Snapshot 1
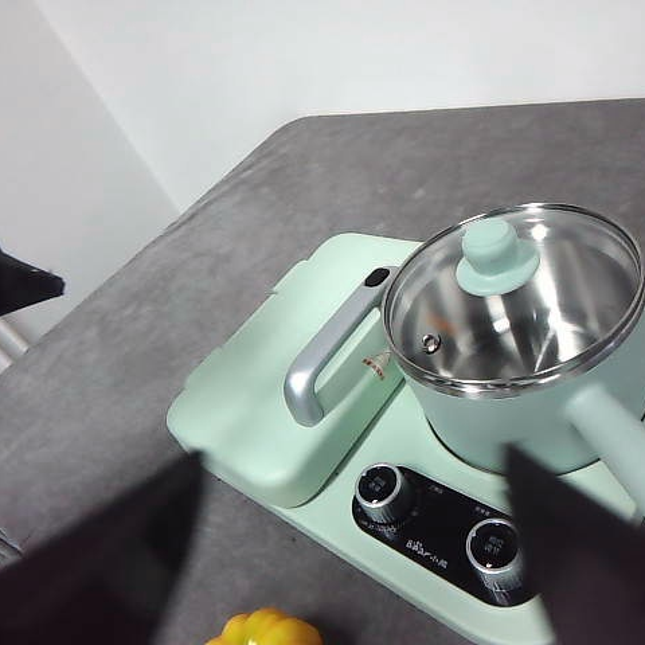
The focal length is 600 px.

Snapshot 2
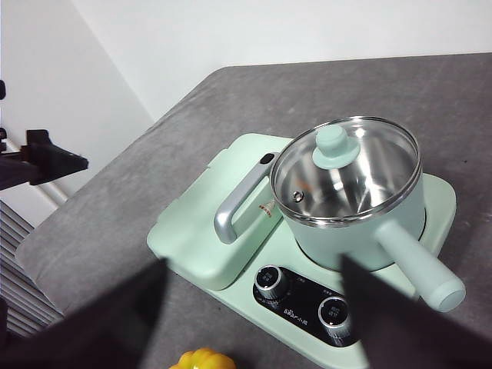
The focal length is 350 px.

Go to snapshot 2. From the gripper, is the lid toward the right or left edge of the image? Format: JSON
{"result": "right"}
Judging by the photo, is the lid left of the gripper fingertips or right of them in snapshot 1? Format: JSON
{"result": "right"}
